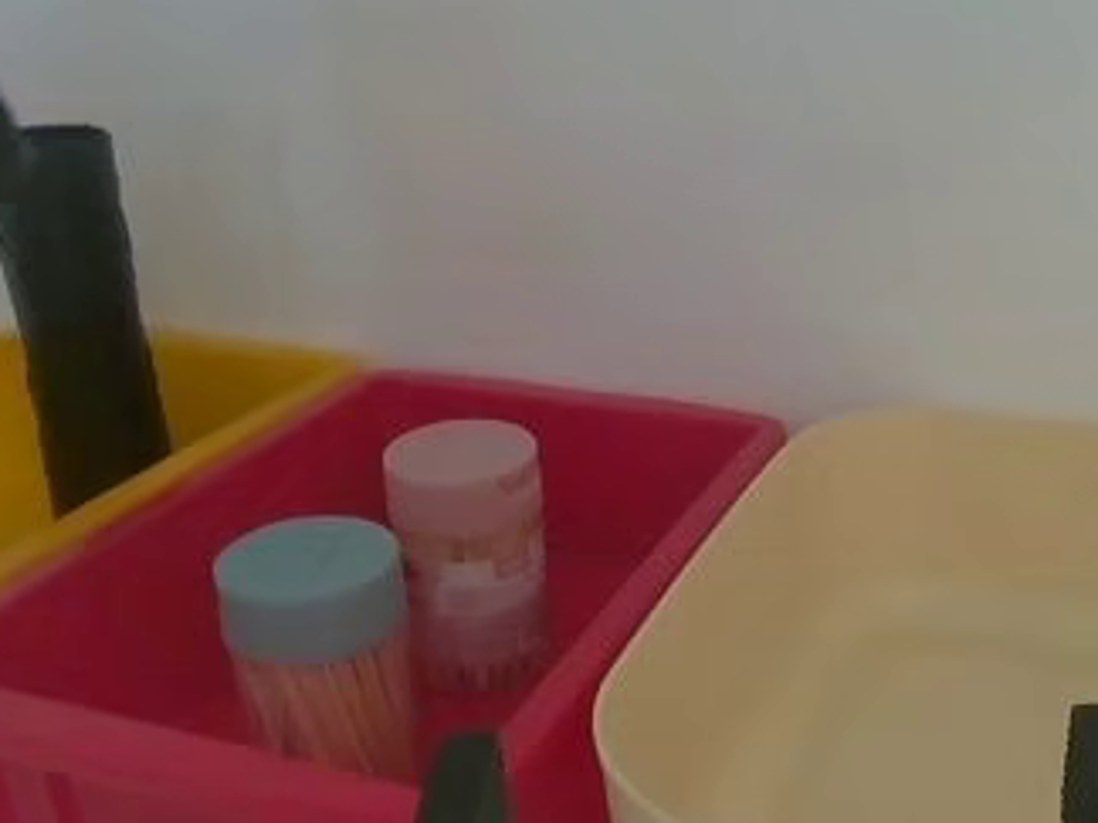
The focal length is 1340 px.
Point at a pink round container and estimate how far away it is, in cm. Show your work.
Position in the image: (459, 475)
Edges: (457, 420), (481, 690)
Apparent span = √((481 - 457)² + (690 - 420)²) = 271 px
Actual span ≈ 8.9 cm
Depth = focal length · actual span / apparent span = 1340 · 8.9 / 271 = 44.0 cm
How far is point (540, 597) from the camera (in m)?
0.445
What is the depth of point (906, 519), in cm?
48.0
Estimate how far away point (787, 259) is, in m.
0.473
